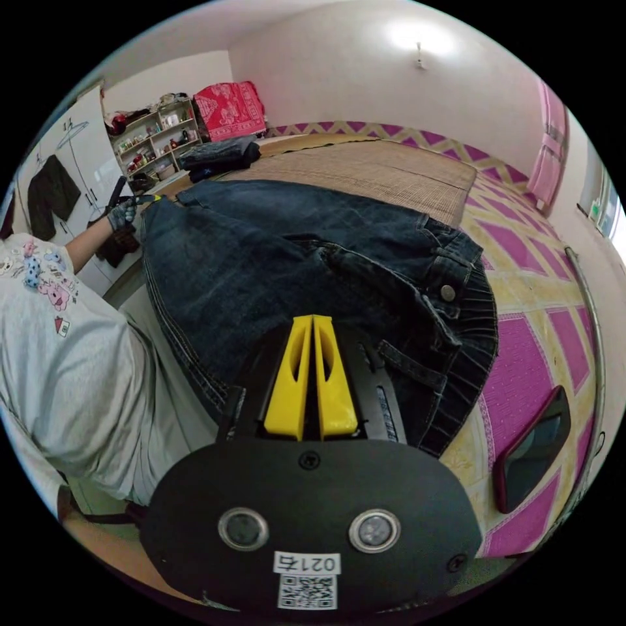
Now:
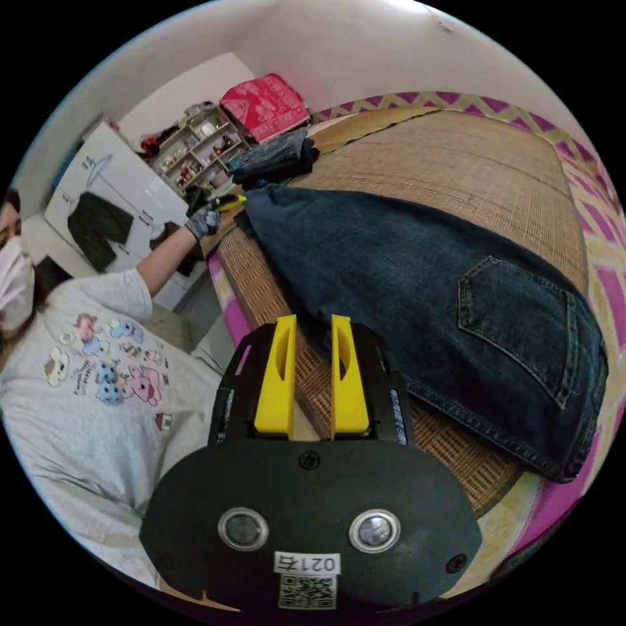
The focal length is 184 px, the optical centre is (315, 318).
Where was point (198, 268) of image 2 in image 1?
[127, 260]
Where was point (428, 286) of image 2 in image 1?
[299, 217]
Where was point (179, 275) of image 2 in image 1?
[107, 265]
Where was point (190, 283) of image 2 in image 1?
[117, 275]
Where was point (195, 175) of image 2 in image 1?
[147, 163]
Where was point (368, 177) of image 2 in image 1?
[288, 172]
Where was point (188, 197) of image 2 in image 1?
[133, 183]
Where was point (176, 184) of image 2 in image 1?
[126, 168]
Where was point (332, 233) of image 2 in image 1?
[245, 199]
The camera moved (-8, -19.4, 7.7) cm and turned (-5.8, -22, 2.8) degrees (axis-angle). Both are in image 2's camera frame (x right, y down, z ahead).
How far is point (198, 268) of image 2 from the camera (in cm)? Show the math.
Match in image 1: (127, 260)
Lens distortion: too large to triangulate
Depth by eye ≈ 245.1 cm
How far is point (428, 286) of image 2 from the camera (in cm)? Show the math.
Match in image 1: (299, 217)
Lens distortion: too large to triangulate
Depth by eye ≈ 23.4 cm
